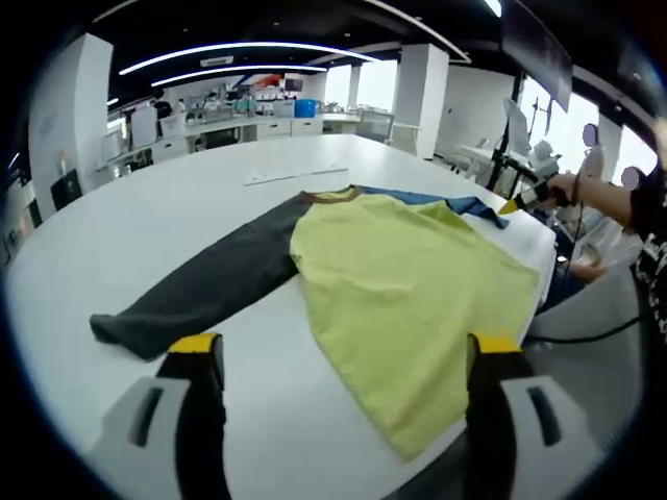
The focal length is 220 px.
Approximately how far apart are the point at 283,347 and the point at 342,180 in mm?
443

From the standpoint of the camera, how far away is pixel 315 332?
0.200 meters

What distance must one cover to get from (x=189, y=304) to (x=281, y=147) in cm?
78.5

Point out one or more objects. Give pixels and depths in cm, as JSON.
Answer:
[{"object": "dark grey sleeve", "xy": [208, 286], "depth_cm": 22.4}, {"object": "garment", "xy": [408, 302], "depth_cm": 23.9}, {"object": "blue sleeve", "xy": [459, 204], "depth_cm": 47.8}]

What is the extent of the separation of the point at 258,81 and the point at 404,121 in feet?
15.393

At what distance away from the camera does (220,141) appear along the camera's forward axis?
259.7 cm

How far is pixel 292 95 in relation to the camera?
15.015 ft

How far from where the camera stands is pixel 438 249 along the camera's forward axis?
0.327 m

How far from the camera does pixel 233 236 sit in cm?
30.7

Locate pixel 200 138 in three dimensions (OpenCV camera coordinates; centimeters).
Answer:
(-202.4, -153.3, 237.9)

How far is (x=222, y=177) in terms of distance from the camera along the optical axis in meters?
0.524

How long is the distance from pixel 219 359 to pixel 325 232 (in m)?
0.261

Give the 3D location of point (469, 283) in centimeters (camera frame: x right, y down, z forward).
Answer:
(17.8, 5.4, 26.8)

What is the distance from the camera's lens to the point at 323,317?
0.214 metres

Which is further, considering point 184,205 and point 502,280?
point 184,205

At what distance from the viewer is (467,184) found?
66.7cm

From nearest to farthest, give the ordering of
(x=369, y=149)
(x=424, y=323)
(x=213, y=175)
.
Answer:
(x=424, y=323) → (x=213, y=175) → (x=369, y=149)

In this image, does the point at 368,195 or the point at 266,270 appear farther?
the point at 368,195
